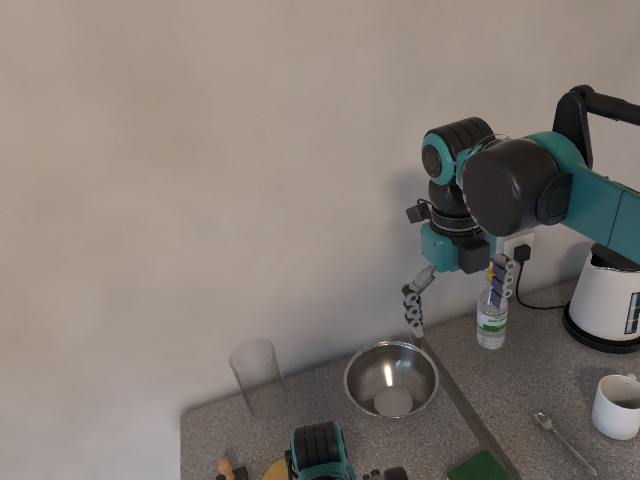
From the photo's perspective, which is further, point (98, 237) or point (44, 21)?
point (98, 237)

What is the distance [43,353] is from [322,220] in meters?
0.62

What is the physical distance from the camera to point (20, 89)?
0.65 metres

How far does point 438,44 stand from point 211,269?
24.06 inches

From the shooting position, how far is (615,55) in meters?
0.90

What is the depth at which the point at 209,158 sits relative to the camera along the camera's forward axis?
77.8 centimetres

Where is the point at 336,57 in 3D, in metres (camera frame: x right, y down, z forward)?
(0.029, -0.316, 0.753)

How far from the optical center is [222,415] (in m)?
1.02

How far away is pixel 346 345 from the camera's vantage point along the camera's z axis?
3.614ft

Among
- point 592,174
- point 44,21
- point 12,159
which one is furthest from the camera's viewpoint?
point 12,159

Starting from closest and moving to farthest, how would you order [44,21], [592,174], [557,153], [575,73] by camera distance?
[592,174] → [557,153] → [44,21] → [575,73]

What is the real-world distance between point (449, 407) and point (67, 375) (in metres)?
0.82

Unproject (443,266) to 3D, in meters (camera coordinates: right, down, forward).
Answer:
(0.152, 0.033, 0.535)

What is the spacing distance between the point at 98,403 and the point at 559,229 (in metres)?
1.18

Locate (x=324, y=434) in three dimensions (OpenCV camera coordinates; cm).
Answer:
(0.6, 25.6, 57.2)

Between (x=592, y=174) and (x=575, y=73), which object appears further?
(x=575, y=73)

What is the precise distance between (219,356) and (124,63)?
64.1 centimetres

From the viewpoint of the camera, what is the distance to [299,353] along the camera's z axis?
3.513ft

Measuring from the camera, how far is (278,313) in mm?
992

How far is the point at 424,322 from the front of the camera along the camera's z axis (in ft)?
3.74

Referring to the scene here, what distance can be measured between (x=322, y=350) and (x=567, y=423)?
542 mm

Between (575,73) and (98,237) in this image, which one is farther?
(575,73)

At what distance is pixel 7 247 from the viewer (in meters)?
0.76
